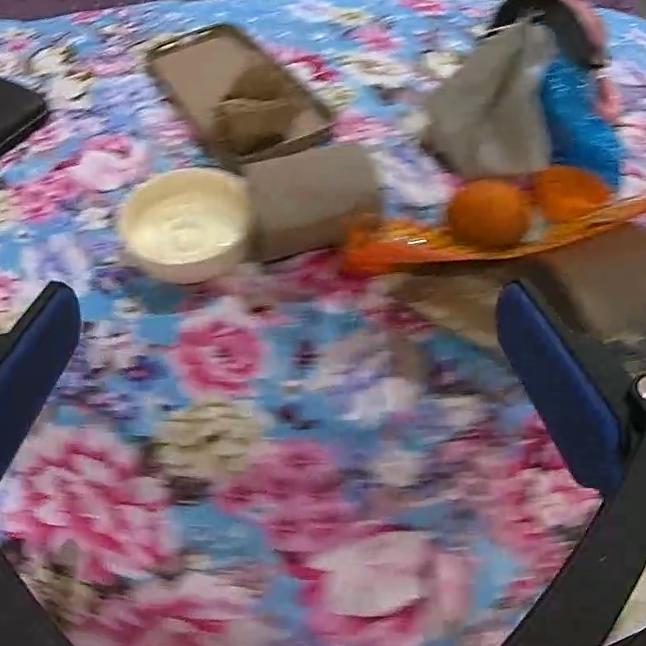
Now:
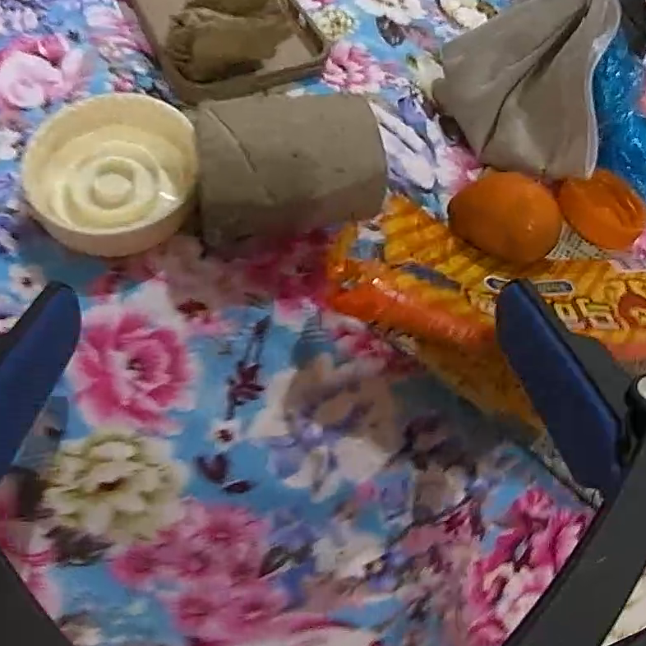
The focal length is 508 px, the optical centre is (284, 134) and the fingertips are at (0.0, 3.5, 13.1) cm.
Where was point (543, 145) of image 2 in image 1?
[508, 155]
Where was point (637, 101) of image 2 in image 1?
[590, 108]
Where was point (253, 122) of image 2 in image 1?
[283, 176]
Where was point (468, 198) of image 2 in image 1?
[457, 206]
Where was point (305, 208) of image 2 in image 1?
[330, 227]
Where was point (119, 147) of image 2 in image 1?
[187, 208]
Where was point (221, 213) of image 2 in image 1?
[271, 242]
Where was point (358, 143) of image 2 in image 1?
[360, 177]
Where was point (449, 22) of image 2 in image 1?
[432, 79]
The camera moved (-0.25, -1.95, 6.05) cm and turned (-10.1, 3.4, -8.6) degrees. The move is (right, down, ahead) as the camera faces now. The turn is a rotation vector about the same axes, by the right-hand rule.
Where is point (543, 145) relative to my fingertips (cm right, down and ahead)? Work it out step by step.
Match in image 1: (508, 155)
Lens distortion: too large to triangulate
Depth ~ 17.3 cm
Right of the camera ~ 9.7 cm
Down from the camera ~ 0.4 cm
Offset = (right, down, depth) - fingertips = (9.7, 0.4, 17.3) - (0.0, 3.5, 13.1) = (9.7, -3.1, 4.2) cm
If I closed now, would that point be between the fingertips? no
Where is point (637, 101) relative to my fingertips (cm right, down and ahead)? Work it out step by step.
Match in image 1: (590, 108)
Lens distortion: too large to triangulate
Depth ~ 19.1 cm
Right of the camera ~ 16.1 cm
Down from the camera ~ -1.5 cm
Offset = (right, down, depth) - fingertips = (16.1, -1.5, 19.1) - (0.0, 3.5, 13.1) = (16.1, -5.0, 6.0) cm
If I closed now, would that point be between the fingertips? no
